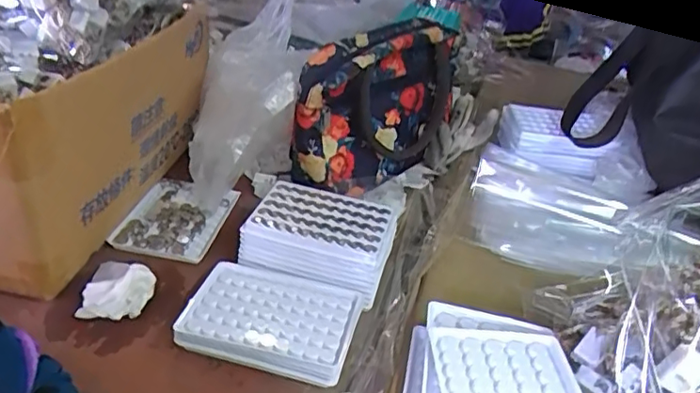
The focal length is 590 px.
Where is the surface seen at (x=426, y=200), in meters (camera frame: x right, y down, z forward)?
(0.084, 0.005, 0.650)

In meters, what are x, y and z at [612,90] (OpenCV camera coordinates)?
(0.345, -0.139, 0.776)

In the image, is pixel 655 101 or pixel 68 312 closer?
pixel 68 312

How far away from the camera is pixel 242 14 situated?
31.43 inches

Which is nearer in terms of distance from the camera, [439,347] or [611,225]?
[439,347]

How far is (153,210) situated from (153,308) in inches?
5.56

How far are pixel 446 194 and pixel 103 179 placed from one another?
1.170 feet

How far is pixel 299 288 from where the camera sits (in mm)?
502

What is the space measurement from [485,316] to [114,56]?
1.347 feet

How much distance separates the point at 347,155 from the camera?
0.623 m

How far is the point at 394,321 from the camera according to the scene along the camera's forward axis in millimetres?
492

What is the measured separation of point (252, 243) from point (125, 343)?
0.132 meters

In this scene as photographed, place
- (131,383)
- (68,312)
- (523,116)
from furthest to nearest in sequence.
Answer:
(523,116) → (68,312) → (131,383)

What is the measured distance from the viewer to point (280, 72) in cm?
58.7

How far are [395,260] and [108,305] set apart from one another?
267mm

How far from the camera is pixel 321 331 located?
459mm

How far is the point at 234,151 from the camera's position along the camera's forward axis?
592mm

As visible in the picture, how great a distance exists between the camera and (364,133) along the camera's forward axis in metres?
0.628

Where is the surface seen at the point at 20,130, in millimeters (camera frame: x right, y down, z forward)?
(-229, -46, 410)

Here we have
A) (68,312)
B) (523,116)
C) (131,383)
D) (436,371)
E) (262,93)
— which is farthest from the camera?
(523,116)

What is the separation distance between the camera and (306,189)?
58.2 centimetres

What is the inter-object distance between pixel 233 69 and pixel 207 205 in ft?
0.480

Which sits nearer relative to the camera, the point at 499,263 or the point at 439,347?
the point at 439,347
